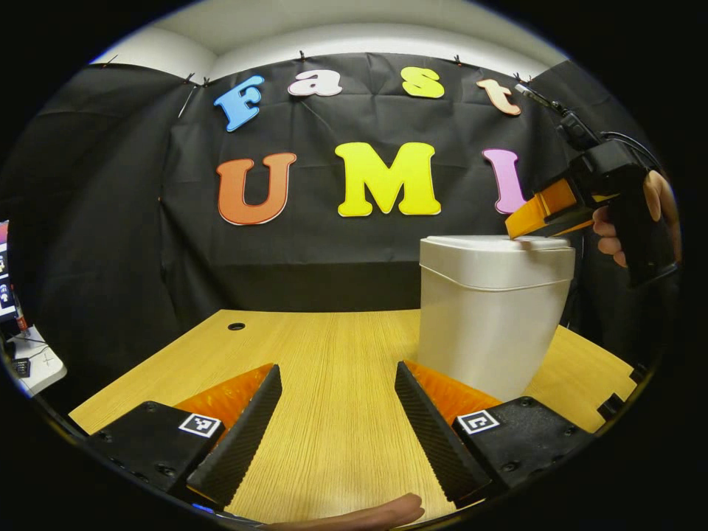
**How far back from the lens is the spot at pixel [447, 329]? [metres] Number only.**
0.279

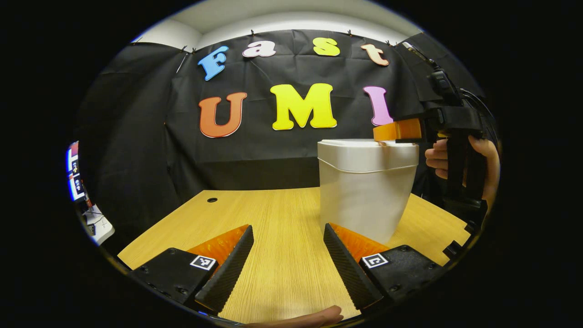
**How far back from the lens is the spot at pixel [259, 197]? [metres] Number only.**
0.624

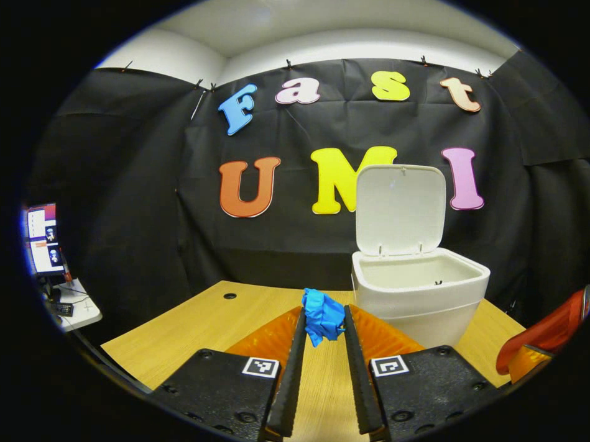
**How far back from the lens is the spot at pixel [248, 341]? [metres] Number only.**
0.084

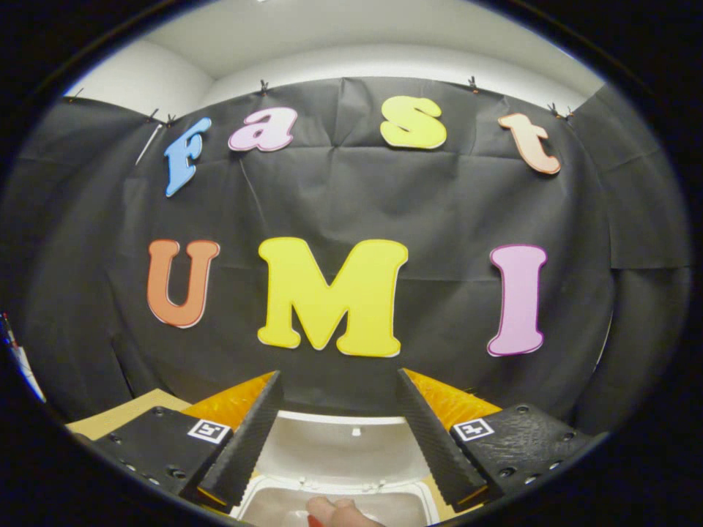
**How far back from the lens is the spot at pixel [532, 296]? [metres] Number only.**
0.429

